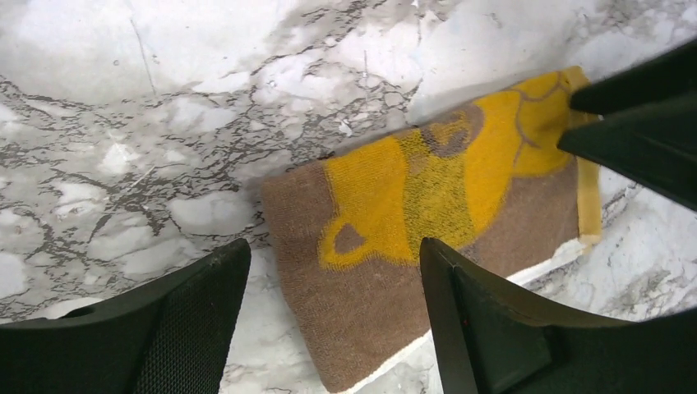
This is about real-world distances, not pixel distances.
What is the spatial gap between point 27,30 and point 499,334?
19.8 centimetres

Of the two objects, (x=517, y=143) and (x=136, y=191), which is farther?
(x=517, y=143)

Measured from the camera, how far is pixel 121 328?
65 mm

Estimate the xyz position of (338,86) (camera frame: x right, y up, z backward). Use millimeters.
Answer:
(-7, 63, -196)

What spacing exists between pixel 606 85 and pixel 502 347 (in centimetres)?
23.2

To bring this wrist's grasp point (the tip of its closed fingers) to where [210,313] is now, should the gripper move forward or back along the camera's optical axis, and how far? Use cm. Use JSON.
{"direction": "back", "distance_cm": 4.3}

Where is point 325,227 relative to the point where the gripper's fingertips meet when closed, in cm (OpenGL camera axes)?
(-0.7, 0.5, -3.9)

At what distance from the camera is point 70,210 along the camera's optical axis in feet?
0.511

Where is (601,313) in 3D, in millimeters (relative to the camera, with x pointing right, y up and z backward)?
(235, -105, -331)

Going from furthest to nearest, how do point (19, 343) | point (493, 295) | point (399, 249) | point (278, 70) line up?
point (399, 249), point (278, 70), point (493, 295), point (19, 343)

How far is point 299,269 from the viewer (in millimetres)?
189

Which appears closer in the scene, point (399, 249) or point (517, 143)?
point (399, 249)

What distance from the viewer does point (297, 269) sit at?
188mm

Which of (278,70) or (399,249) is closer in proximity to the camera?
(278,70)

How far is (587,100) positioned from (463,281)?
0.213 meters

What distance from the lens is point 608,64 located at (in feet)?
0.925

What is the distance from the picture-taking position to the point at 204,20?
165mm

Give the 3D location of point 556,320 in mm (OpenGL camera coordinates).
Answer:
(38, -22, -65)

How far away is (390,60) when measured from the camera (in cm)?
20.6

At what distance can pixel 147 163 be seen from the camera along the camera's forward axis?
0.541 ft

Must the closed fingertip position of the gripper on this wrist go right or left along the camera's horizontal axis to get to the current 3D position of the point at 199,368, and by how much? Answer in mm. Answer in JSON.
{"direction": "left", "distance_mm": 35}

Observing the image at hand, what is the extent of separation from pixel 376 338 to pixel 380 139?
0.387ft

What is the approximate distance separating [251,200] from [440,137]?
4.41 inches

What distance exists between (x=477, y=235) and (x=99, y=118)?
21.4cm

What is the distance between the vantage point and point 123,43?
0.505ft

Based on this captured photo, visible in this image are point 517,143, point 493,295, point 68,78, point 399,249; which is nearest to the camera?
point 493,295

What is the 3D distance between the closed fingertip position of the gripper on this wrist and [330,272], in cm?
5.1
